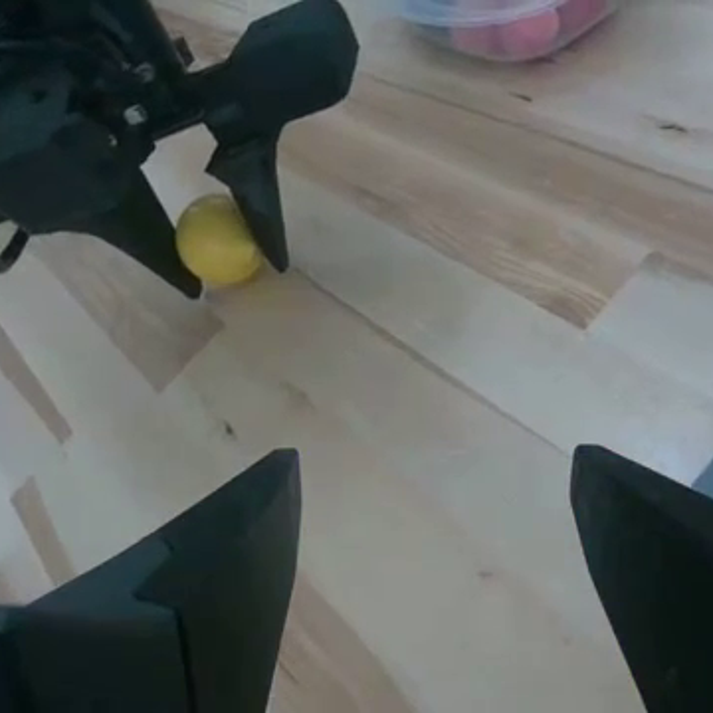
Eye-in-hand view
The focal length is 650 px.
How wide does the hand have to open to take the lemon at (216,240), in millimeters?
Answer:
Approximately 36 mm
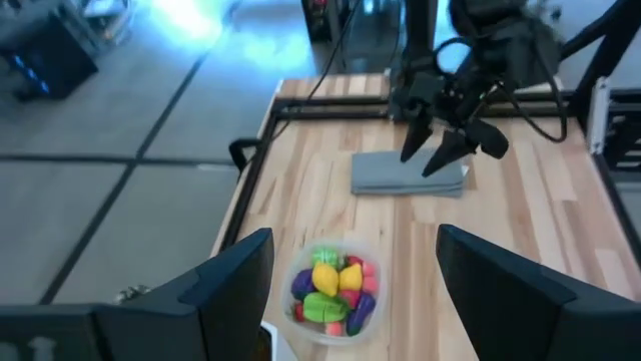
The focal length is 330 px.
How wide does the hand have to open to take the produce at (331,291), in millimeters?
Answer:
Approximately 41 mm
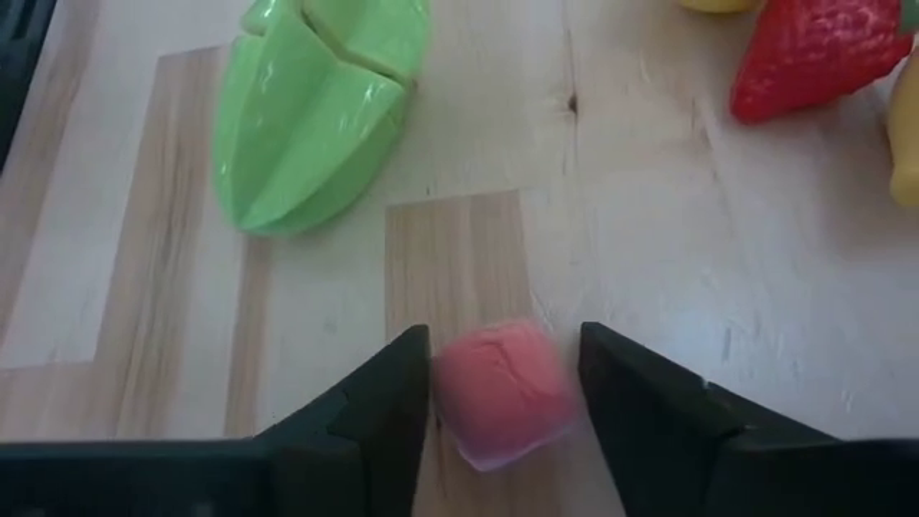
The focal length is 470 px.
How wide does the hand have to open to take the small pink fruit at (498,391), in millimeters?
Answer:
Approximately 27 mm
